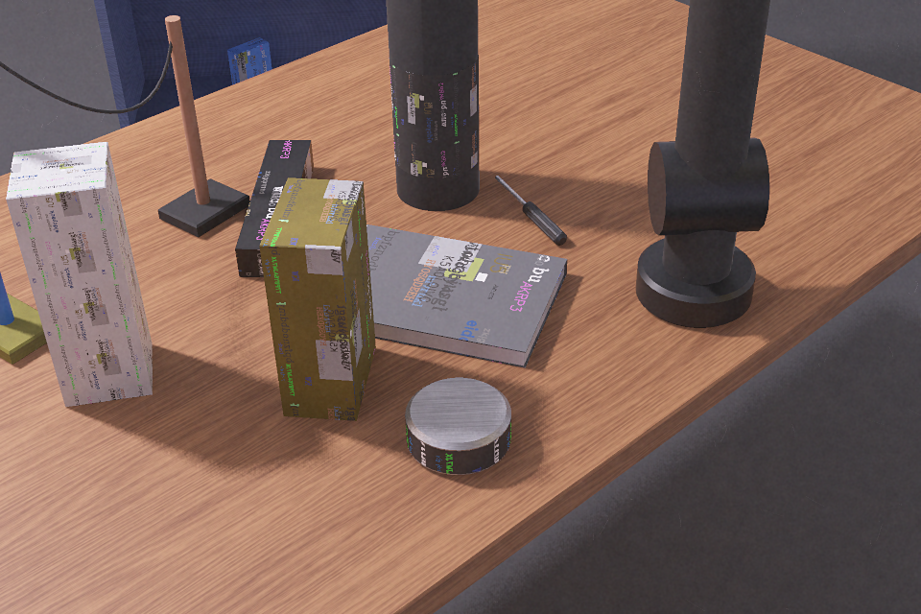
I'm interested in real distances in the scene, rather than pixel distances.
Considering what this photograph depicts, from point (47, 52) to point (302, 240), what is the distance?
2.611m

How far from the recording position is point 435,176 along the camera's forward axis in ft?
4.095

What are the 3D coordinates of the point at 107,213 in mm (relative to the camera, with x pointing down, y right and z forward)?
(-71, -269, 941)

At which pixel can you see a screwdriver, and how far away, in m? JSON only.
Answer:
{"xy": [537, 217], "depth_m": 1.238}

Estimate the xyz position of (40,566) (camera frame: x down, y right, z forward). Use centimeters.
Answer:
(19.1, -30.9, 90.6)

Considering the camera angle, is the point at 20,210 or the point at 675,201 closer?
the point at 20,210

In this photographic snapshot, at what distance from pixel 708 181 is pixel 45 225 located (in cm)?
53.7

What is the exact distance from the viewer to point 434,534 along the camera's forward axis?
0.924 meters

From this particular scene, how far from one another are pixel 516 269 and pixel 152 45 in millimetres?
1441

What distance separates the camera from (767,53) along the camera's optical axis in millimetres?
1548

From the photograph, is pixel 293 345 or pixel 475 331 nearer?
pixel 293 345

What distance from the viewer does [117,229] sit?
965 mm

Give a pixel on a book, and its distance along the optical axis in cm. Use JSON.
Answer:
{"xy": [460, 295], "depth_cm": 113.0}

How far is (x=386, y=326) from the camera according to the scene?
1100 mm

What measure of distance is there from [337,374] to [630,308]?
300 millimetres

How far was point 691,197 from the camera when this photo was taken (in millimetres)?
1042

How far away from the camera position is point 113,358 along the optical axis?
1.023 m

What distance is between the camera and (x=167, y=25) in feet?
3.757
